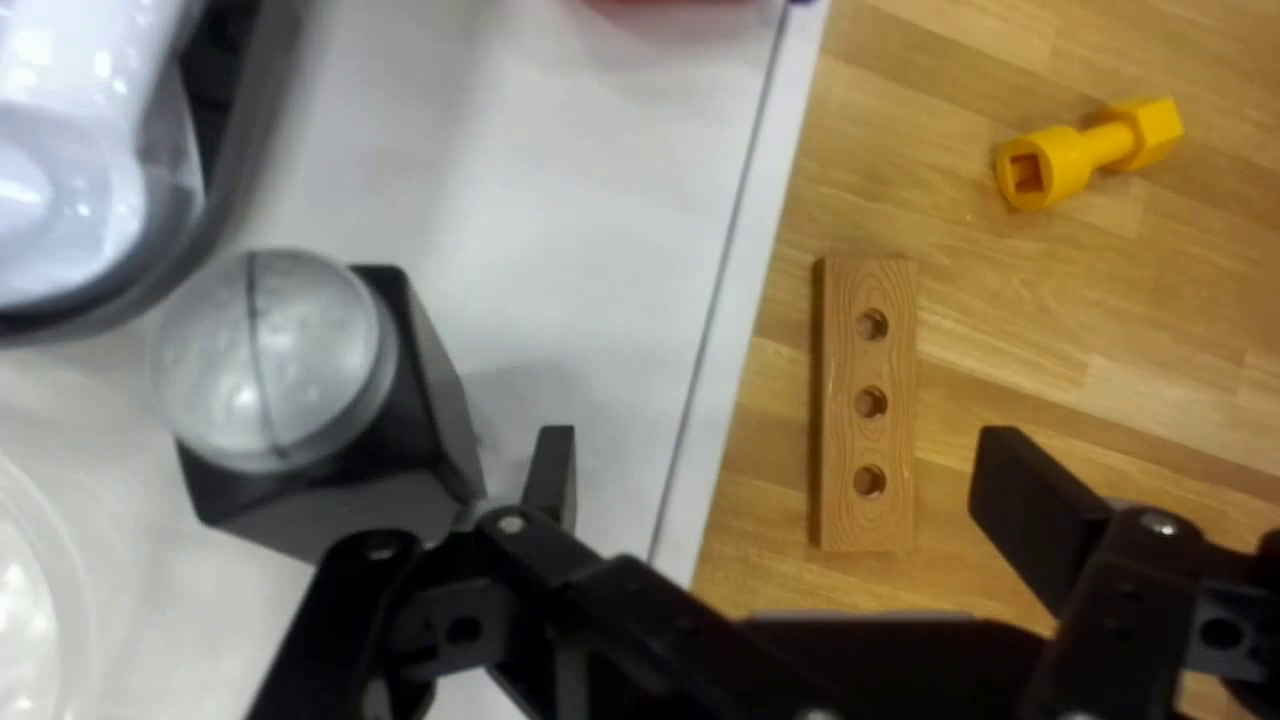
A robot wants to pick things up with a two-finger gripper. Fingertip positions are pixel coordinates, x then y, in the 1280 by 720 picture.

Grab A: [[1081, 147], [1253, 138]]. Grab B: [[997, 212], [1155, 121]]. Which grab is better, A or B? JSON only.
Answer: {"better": "B", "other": "finger_hits_object"}

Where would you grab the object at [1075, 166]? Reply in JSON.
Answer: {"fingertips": [[1014, 116], [1134, 197]]}

